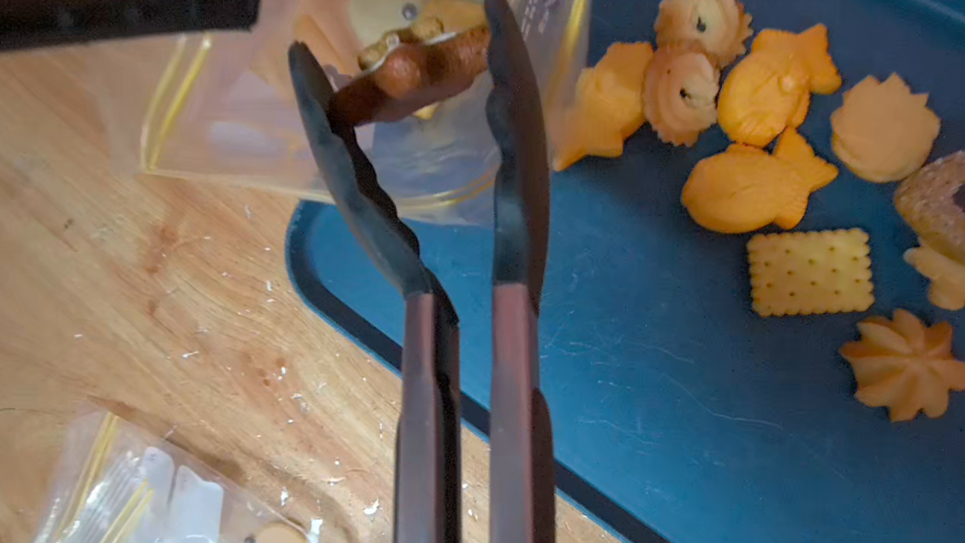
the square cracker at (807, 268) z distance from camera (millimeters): 214
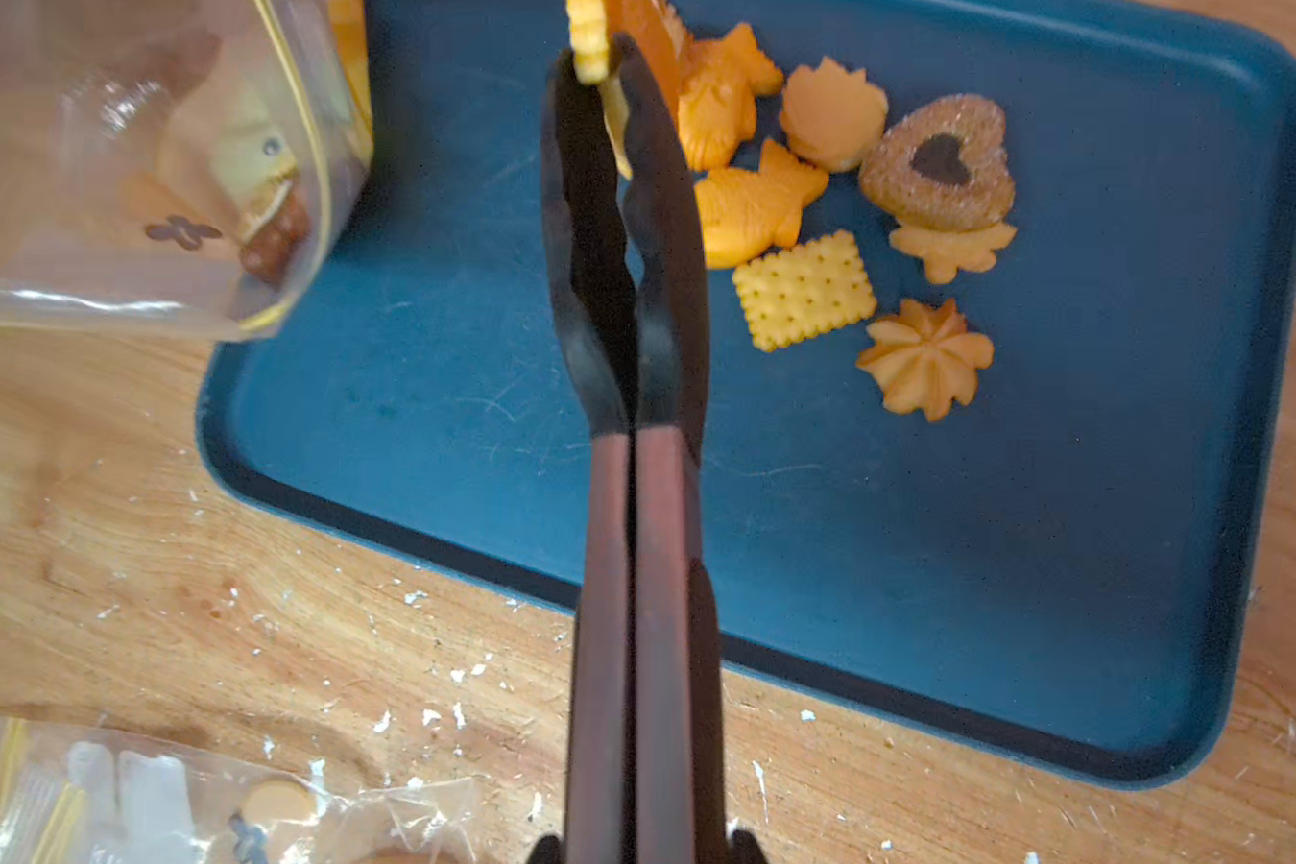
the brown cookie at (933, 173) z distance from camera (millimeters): 229
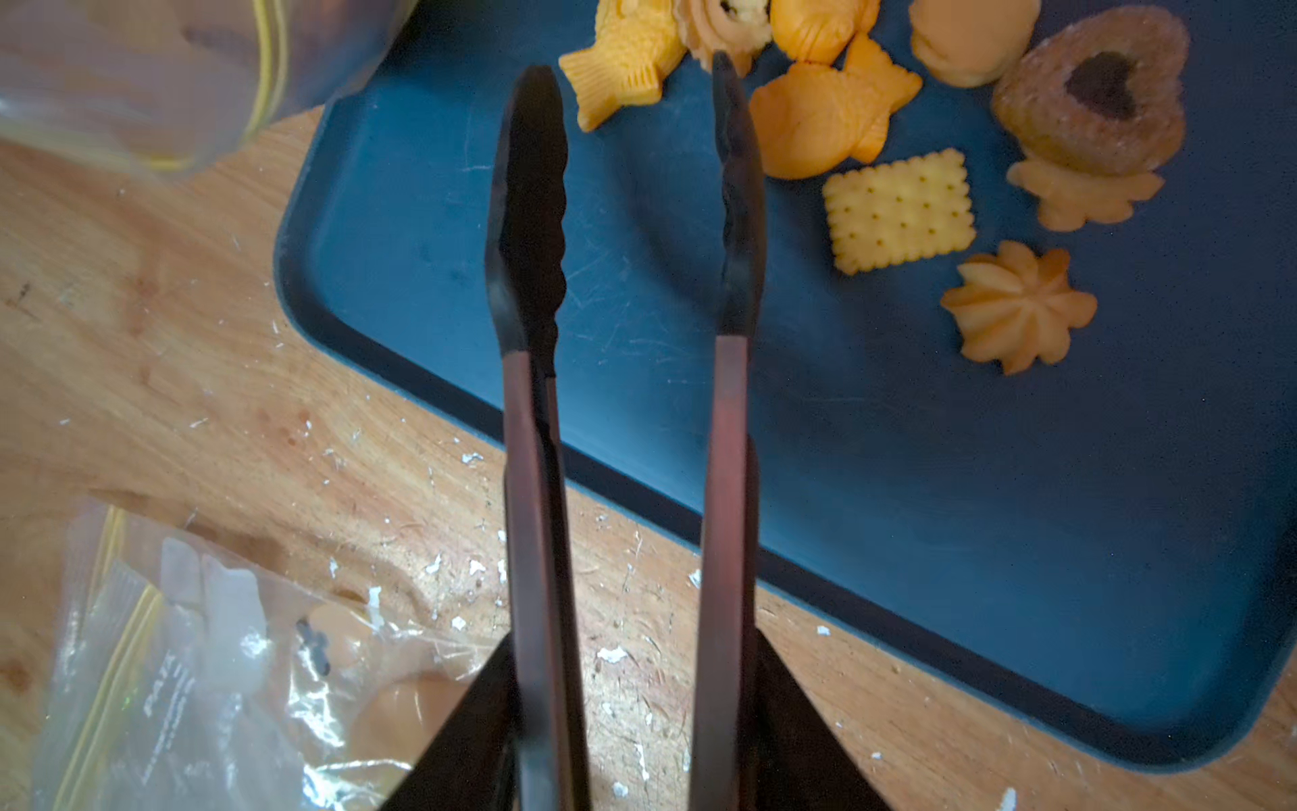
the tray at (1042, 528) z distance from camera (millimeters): 164
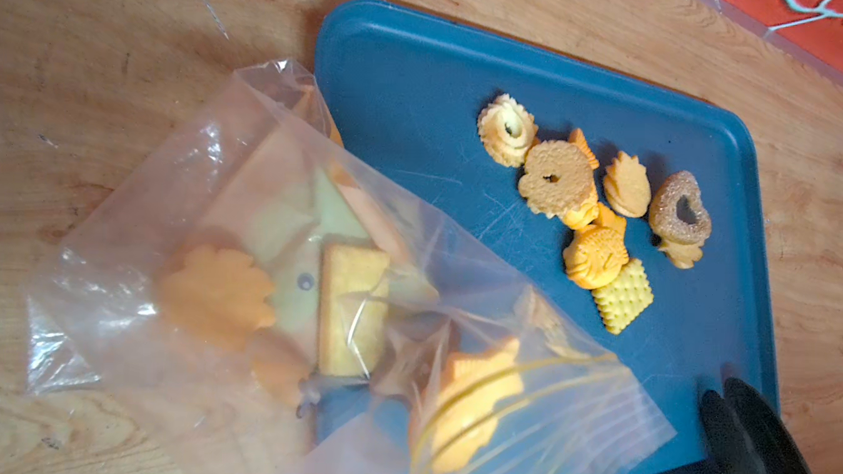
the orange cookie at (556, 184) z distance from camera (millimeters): 246
